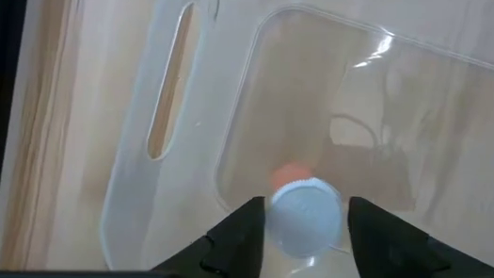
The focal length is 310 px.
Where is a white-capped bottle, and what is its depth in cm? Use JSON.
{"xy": [303, 211], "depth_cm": 10.5}
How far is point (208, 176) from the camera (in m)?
0.173
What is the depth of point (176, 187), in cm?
17.5
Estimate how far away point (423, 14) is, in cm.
15.6
